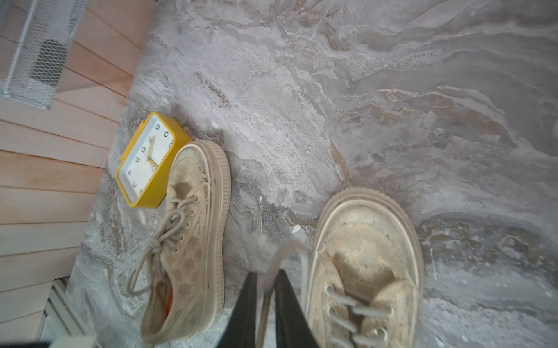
distance camera point column 258, row 217
A rough figure will do.
27 centimeters

Depth to point column 136, row 39, please. A rough figure will do.
47 centimeters

quick check: point column 498, row 314 or point column 68, row 41 closer to cam?
point column 498, row 314

